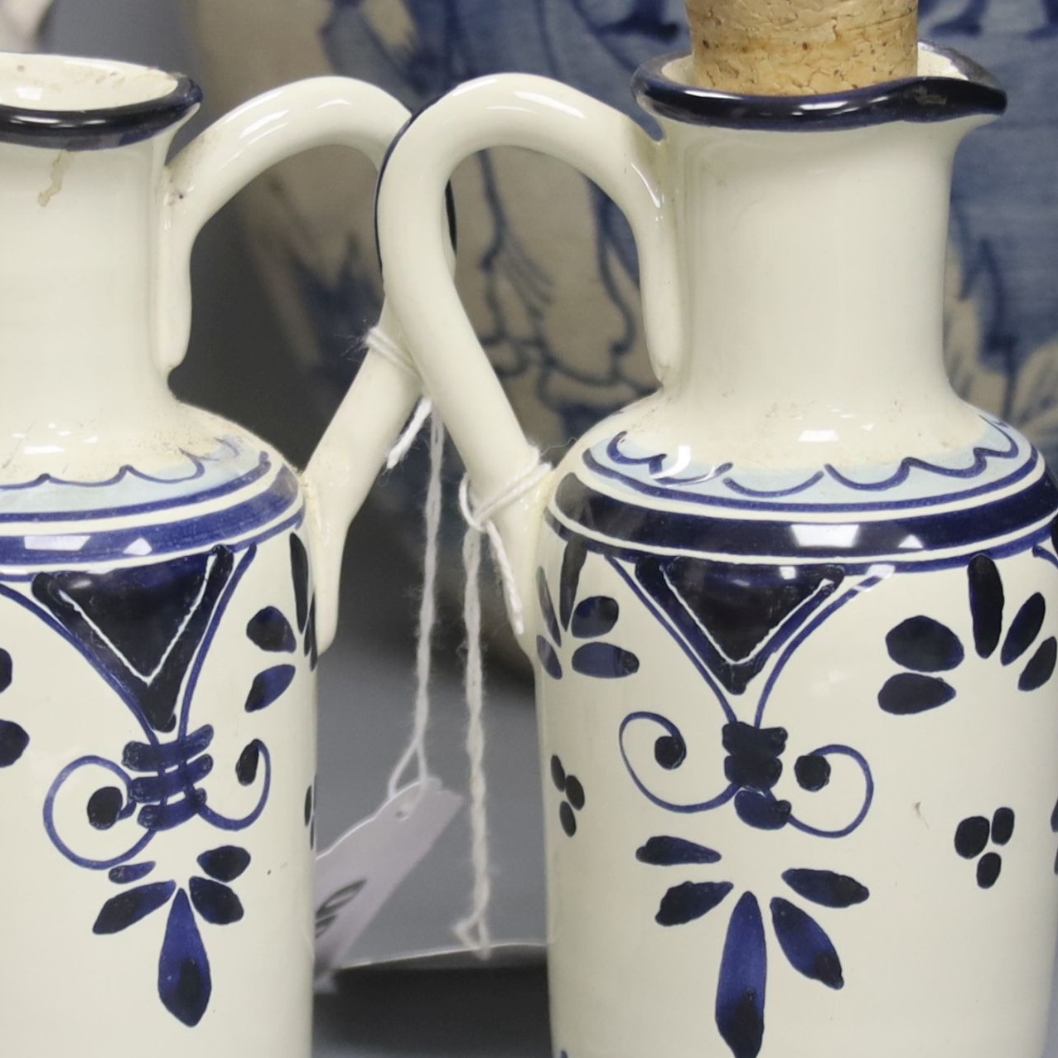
estimated depth of the paper price tag at pixel column 376, row 864 (millimeters) ... 697
estimated depth of the spot at pixel column 67, row 677 (millimeters) ... 619
the white ceramic jug at pixel column 53, row 698 z-depth (millimeters) ... 619
depth reading for the white string tie at pixel column 426, row 596 (millimeters) ... 705
the spot at pixel column 991, row 814 depth (from camera) (millimeters) ... 631
estimated 3D distance, the white ceramic jug at pixel column 53, row 698 to the paper price tag at pixel column 376, row 864 (millimeters) ... 90
the spot at pixel column 268, row 861 range from camera (millimeters) ... 639
